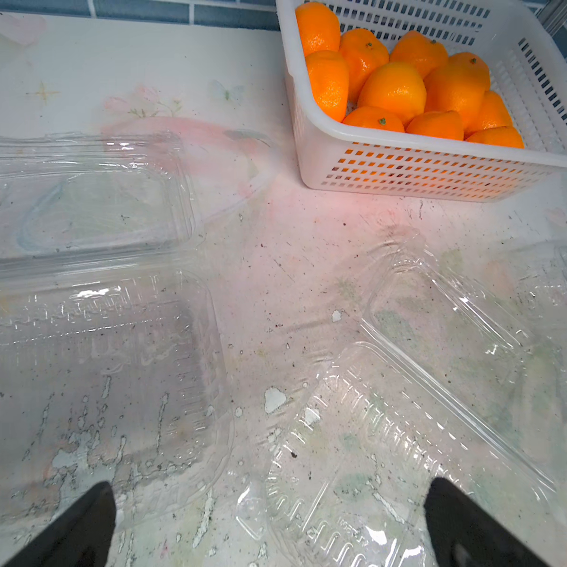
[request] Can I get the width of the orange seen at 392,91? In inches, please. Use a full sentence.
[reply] To fit around the orange seen at 392,91, the fingers should spread 2.6 inches.
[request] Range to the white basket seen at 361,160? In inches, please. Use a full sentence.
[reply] The camera sees the white basket seen at 361,160 at a depth of 11.8 inches.
